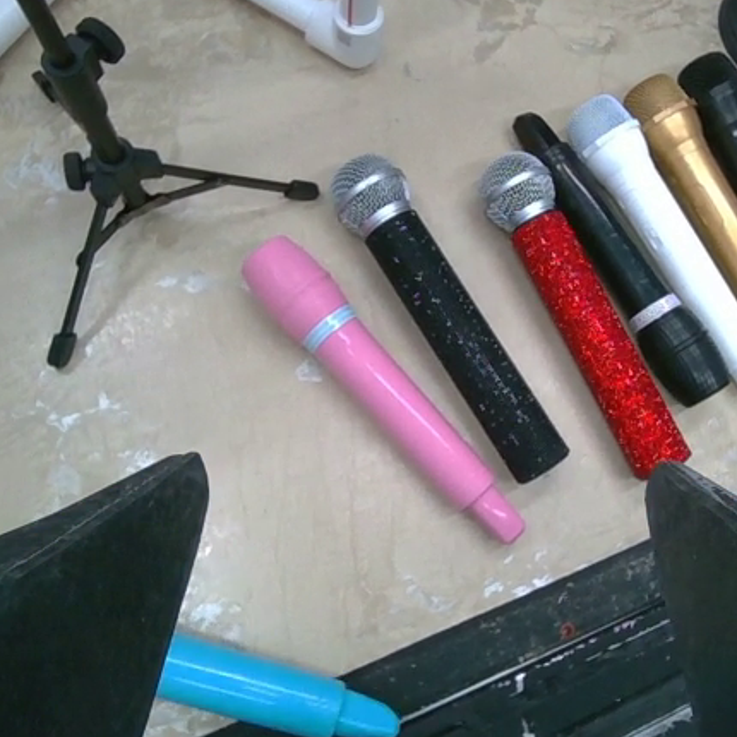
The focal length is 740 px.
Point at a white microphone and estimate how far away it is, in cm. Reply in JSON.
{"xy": [605, 137], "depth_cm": 50.6}
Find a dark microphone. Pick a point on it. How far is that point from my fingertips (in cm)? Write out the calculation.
Where the fingertips would meet: at (425, 470), depth ≈ 14.8 cm
Dark microphone: at (369, 185), depth ≈ 46.2 cm
Ahead = object depth - fingertip depth = 46.2 - 14.8 = 31.4 cm
Right of the fingertips ≈ -5.0 cm
Down from the fingertips ≈ -12.5 cm
Straight-line distance = √(ahead² + right² + down²) = √(31.4² + (-5.0)² + (-12.5)²) = 34.2 cm
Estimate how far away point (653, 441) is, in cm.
47.1
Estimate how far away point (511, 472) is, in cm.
46.6
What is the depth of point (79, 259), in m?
0.428
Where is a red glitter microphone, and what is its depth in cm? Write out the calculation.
Location: (515, 185)
Edges: (557, 326), (609, 300)
Size in the image = √((609 - 557)² + (326 - 300)²) = 58 px
Physical size ≈ 3.8 cm
Distance = focal length · physical size / size in the image = 740 · 3.8 / 58 = 48.5 cm
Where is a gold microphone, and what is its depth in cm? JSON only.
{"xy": [657, 100], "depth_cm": 52.6}
